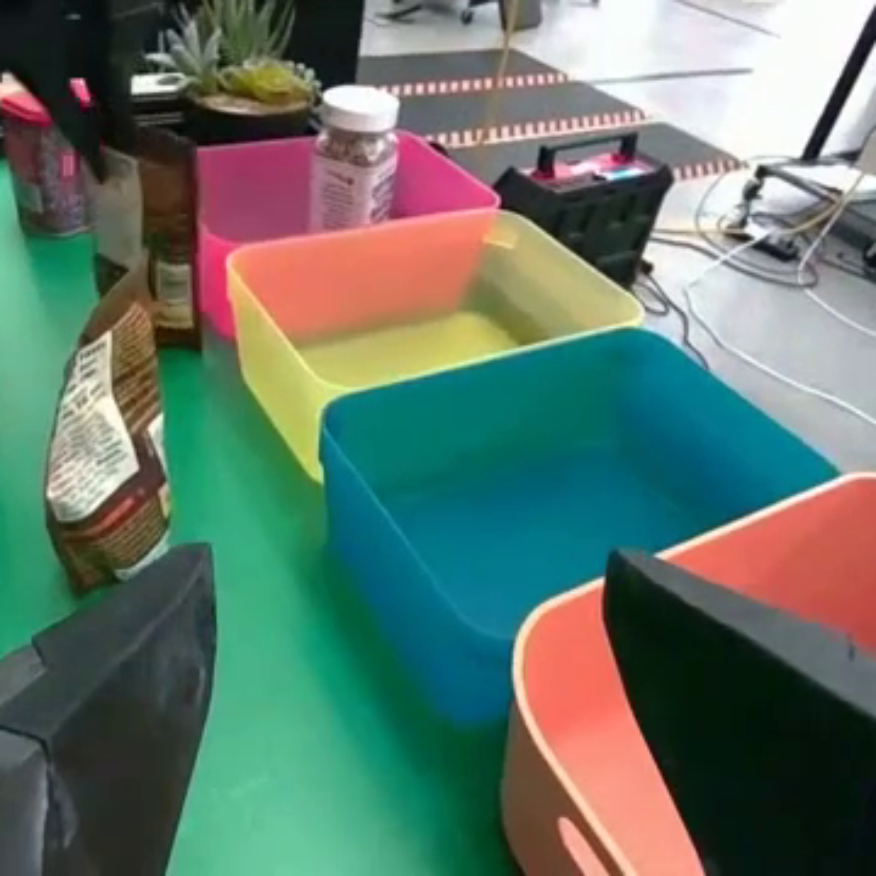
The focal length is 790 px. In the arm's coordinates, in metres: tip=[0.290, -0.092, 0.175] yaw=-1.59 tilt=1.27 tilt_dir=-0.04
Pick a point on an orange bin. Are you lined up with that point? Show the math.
Orange bin: at (865, 556)
Where the gripper would land if it went straight down: below the picture
Gap right in the picture: about 0.201 m
Gap up in the picture: about 0.138 m
Picture right, in the arm's axes = (cos(yaw), sin(yaw)) = (cos(-1.59), sin(-1.59)) = (-0.019, -1.000)
Picture up, in the arm's axes = (-sin(yaw), cos(yaw)) = (1.000, -0.019)
Move = gap right * picture right + gap up * picture up = 0.201 * (-0.019, -1.000) + 0.138 * (1.000, -0.019) = (0.134, -0.204) m
Goal = tip + move = (0.290, -0.092) + (0.134, -0.204) = (0.424, -0.296) m
Distance to move = sqrt(0.134^2 + (-0.204)^2) = 0.244 m
Lined up (within 0.02 m)? 0.244 >= 0.02, so no
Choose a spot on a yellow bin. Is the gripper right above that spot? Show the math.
Yellow bin: at (390, 302)
Where the gripper would land if it went straight down: below the picture
Gap right in the picture: about 0.027 m
Gap up in the picture: about 0.345 m
Picture right, in the arm's axes = (cos(yaw), sin(yaw)) = (cos(-1.59), sin(-1.59)) = (-0.019, -1.000)
Picture up, in the arm's axes = (-sin(yaw), cos(yaw)) = (1.000, -0.019)
Move = gap right * picture right + gap up * picture up = 0.027 * (-0.019, -1.000) + 0.345 * (1.000, -0.019) = (0.344, -0.034) m
Goal = tip + move = (0.290, -0.092) + (0.344, -0.034) = (0.634, -0.126) m
Distance to move = sqrt(0.344^2 + (-0.034)^2) = 0.346 m
Lined up (within 0.02 m)? 0.346 >= 0.02, so no
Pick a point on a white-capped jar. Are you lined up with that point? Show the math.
White-capped jar: at (358, 142)
Where the gripper would land if it went straight down: below the picture
Gap right in the picture: about 0.001 m
Gap up in the picture: about 0.396 m
Picture right, in the arm's axes = (cos(yaw), sin(yaw)) = (cos(-1.59), sin(-1.59)) = (-0.019, -1.000)
Picture up, in the arm's axes = (-sin(yaw), cos(yaw)) = (1.000, -0.019)
Move = gap right * picture right + gap up * picture up = 0.001 * (-0.019, -1.000) + 0.396 * (1.000, -0.019) = (0.396, -0.009) m
Goal = tip + move = (0.290, -0.092) + (0.396, -0.009) = (0.686, -0.101) m
Distance to move = sqrt(0.396^2 + (-0.009)^2) = 0.396 m
Lined up (within 0.02 m)? 0.396 >= 0.02, so no
